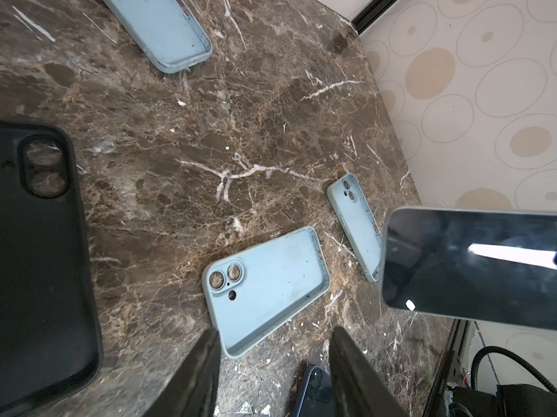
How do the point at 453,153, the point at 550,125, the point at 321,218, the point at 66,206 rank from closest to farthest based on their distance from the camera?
the point at 66,206, the point at 321,218, the point at 550,125, the point at 453,153

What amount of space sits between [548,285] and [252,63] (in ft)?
1.098

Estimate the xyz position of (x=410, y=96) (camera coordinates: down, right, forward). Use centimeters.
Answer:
(-27.4, 34.3, 61.6)

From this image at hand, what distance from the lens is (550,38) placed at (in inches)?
17.61

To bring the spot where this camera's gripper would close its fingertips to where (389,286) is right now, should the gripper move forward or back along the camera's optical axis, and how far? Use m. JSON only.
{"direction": "forward", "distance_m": 0.073}

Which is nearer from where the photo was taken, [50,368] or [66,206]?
[50,368]

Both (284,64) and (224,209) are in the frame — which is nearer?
(224,209)

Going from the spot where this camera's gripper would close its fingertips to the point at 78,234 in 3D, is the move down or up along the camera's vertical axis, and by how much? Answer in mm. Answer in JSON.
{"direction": "up", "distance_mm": 36}

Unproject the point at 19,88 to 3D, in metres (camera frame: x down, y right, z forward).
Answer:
(-0.073, -0.168, 0.147)

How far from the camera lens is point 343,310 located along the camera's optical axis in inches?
11.72

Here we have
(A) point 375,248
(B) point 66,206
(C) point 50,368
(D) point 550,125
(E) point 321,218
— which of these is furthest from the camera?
(D) point 550,125

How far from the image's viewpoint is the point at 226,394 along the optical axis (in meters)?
0.183

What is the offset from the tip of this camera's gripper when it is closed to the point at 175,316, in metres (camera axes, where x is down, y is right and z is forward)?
(0.025, -0.074, 0.079)

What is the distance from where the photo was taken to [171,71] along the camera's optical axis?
0.218m

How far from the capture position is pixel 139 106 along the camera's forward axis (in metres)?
0.194

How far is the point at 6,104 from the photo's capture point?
0.141m

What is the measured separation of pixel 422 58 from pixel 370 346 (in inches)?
24.71

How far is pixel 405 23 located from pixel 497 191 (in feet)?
1.440

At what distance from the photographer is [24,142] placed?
0.459 feet

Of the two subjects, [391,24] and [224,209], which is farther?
[391,24]

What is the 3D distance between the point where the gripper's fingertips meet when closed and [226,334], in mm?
116

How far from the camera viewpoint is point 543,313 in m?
0.149

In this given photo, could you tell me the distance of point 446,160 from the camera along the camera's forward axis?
1.950 feet

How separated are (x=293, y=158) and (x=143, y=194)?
18.4 cm

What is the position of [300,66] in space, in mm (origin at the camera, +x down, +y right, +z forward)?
(-214, 35, 377)

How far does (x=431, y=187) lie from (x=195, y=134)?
631 mm

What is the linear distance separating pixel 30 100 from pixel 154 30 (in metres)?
0.122
